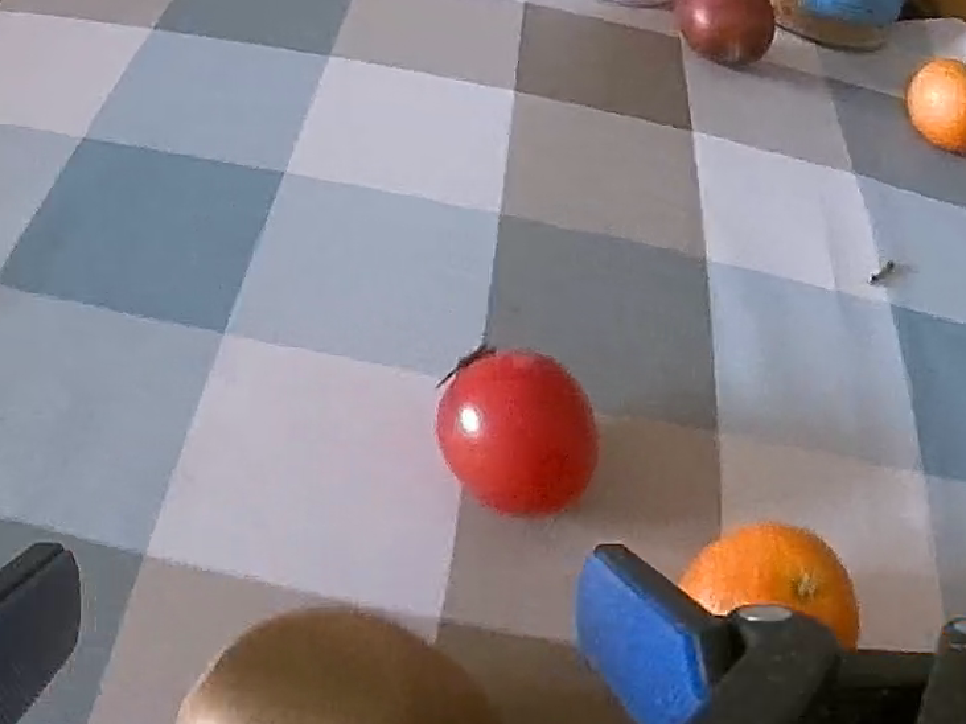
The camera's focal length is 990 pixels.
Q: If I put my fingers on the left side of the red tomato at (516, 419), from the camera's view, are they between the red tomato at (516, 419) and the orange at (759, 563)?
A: no
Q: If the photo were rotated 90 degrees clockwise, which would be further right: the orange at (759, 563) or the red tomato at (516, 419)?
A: the red tomato
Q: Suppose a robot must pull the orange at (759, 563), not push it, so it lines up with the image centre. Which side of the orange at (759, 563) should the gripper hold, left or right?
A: left
